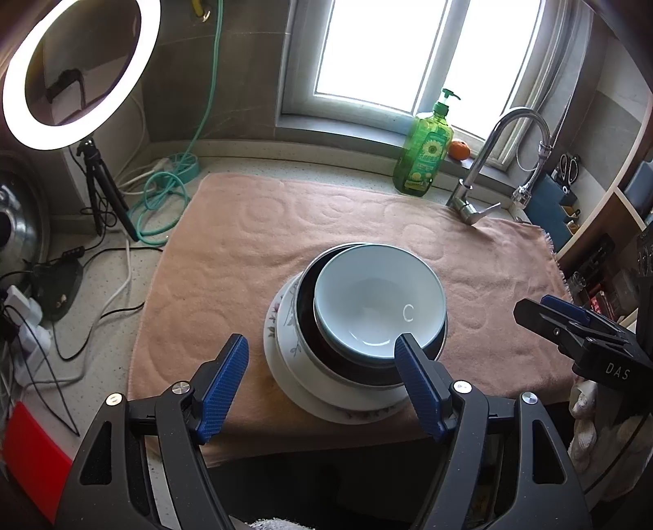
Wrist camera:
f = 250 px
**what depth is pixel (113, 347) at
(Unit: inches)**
~10.1 in

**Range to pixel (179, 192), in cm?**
~46.0 cm

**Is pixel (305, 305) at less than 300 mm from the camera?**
Yes

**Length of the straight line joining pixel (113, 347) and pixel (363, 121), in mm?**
~760 mm

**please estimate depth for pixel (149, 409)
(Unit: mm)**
~62 mm

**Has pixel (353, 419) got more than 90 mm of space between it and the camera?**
Yes

